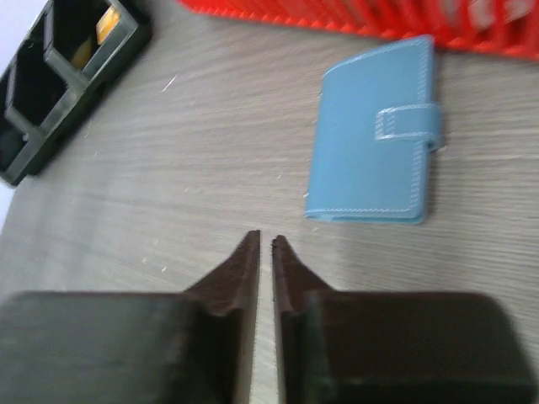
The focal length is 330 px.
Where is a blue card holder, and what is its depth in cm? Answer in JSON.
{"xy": [379, 126], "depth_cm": 18.7}
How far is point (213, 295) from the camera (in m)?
0.08
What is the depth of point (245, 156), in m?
0.28
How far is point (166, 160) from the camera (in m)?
0.35
